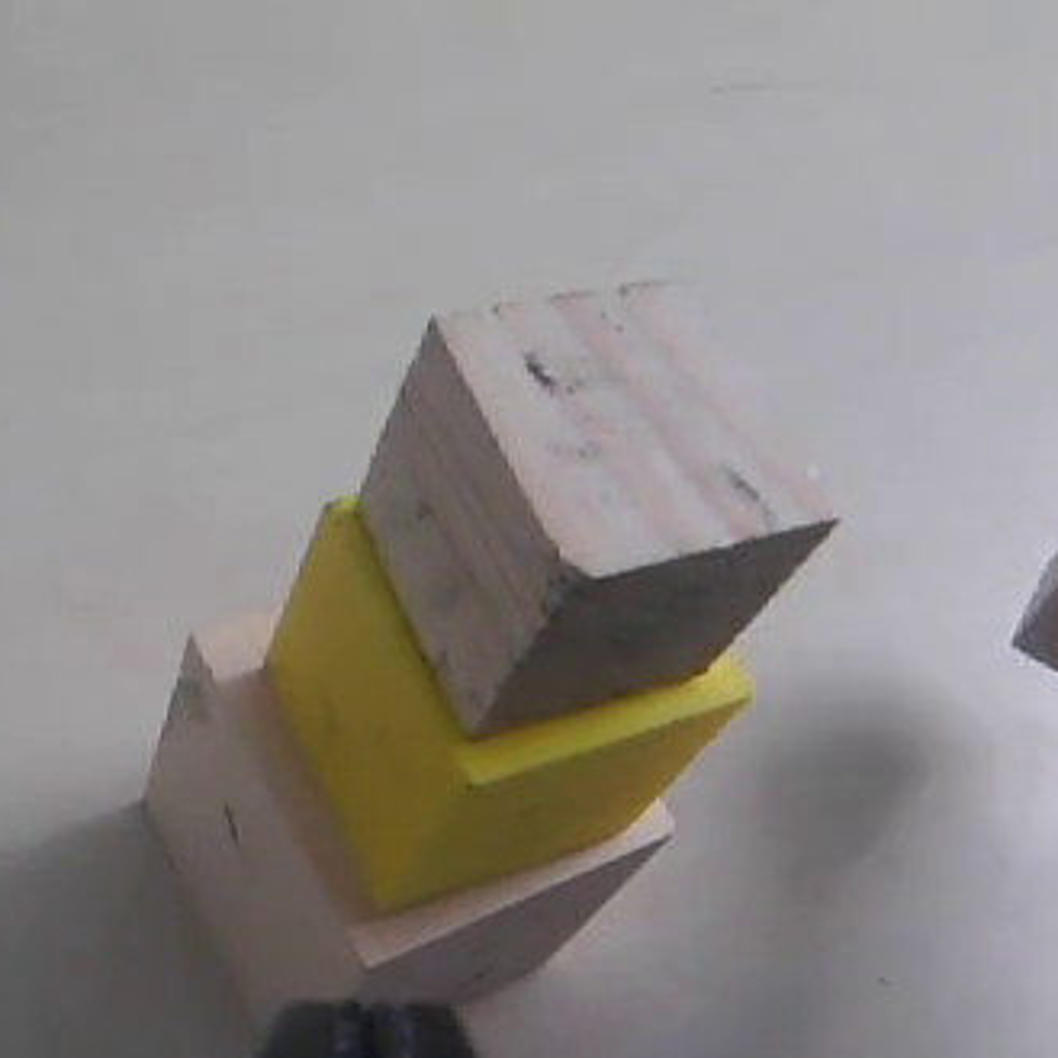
> Jaw opening for the big pale wood cube @ 580,516 (centimetres)? Tell me briefly.
Best guess: 6 cm.
> Q: distance between the yellow cube @ 445,811 and the big pale wood cube @ 580,516 (centimetres)? Tell me briefly.
Around 6 cm.
> Which is closer to where the photo was taken from, the big pale wood cube @ 580,516 or the yellow cube @ 445,811? Tell me briefly.
The big pale wood cube is closer.
